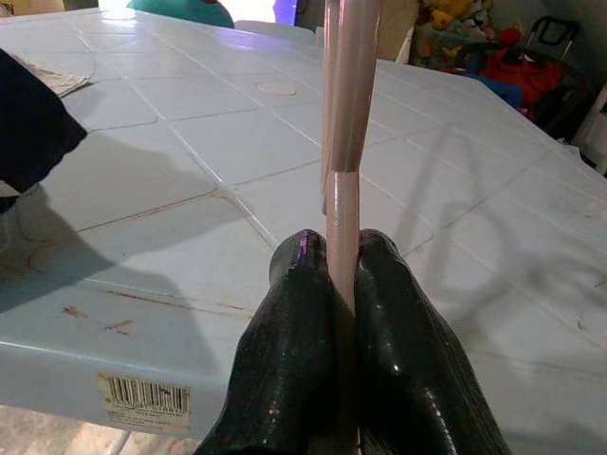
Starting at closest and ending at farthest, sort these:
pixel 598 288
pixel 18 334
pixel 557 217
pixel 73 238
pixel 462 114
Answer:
pixel 18 334 < pixel 73 238 < pixel 598 288 < pixel 557 217 < pixel 462 114

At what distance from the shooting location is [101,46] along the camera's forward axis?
47.4 centimetres

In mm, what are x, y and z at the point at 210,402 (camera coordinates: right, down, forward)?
(-34, 66, 140)

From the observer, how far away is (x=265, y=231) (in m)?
0.212

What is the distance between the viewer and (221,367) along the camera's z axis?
0.141 m

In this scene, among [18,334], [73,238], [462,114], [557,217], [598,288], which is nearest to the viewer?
[18,334]

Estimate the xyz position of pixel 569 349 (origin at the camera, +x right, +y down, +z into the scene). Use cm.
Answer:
(13.2, 6.3, 19.0)

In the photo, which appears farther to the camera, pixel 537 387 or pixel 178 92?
pixel 178 92

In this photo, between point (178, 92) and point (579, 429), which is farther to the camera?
point (178, 92)

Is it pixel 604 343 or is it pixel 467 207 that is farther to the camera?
pixel 467 207

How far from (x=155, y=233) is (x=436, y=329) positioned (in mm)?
166

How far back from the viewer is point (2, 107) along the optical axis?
0.129 meters

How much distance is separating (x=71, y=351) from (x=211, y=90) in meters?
0.321

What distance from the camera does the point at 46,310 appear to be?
149mm

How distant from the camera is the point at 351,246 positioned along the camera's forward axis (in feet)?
0.265

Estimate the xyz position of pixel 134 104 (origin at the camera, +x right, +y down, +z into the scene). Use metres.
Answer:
(-0.147, -0.103, 0.331)

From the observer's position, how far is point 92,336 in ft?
0.467

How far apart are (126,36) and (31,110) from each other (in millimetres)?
492

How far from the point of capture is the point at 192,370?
0.138 meters

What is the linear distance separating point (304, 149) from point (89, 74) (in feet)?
0.775

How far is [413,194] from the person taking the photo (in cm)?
29.7

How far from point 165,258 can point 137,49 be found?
1.370ft

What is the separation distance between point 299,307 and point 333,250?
0.064 feet
